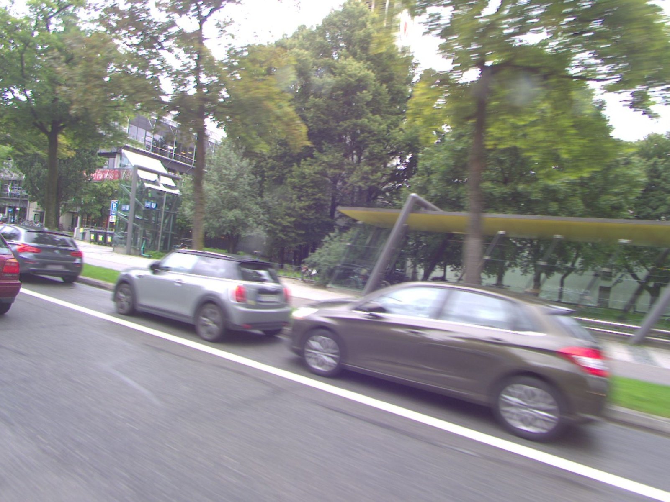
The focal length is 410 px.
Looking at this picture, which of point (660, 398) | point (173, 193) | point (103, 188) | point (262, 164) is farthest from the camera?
point (103, 188)

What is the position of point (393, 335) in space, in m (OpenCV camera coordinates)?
(0.73, 1.00, 5.06)

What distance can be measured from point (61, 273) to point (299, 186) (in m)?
18.7

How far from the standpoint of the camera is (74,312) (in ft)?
25.6

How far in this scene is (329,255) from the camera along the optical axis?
798 inches

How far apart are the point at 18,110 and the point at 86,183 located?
47.0m

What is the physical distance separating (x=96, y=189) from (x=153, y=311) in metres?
50.0

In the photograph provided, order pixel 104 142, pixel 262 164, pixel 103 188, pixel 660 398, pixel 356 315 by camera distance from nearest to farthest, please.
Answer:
pixel 356 315 → pixel 660 398 → pixel 104 142 → pixel 262 164 → pixel 103 188

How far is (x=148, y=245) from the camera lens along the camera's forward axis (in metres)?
30.1

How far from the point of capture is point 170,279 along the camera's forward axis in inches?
293

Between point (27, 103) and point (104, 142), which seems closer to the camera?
point (27, 103)

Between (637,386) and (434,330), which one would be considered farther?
(637,386)

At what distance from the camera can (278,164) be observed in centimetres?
3045

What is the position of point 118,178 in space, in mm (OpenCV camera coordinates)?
(-30139, -9758, 58424)

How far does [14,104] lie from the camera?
13.5m

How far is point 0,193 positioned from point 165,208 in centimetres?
5472

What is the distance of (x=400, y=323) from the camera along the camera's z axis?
504 cm

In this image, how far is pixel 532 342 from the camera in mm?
4266

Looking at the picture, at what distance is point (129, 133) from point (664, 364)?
63.3 feet

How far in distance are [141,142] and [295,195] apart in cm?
1263

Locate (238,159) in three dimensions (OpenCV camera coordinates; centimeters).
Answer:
(-662, -603, 2870)

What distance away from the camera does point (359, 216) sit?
59.6 ft

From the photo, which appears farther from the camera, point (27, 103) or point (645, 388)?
point (27, 103)
